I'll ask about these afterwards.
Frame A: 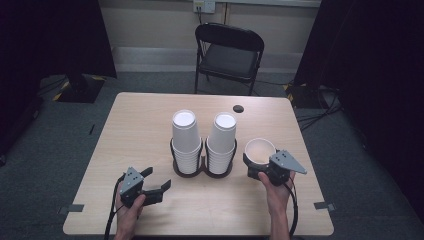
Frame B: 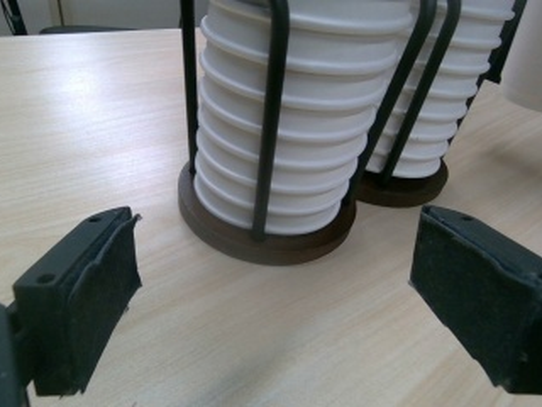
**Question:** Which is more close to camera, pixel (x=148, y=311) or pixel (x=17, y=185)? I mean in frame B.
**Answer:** pixel (x=148, y=311)

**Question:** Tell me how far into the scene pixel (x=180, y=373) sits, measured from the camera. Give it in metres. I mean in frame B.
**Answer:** 0.139

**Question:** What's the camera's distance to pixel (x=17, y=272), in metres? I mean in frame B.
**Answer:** 0.159

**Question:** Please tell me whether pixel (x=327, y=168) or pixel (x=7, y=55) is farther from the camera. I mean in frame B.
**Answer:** pixel (x=7, y=55)

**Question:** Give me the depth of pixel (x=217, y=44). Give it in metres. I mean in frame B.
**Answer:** 0.144

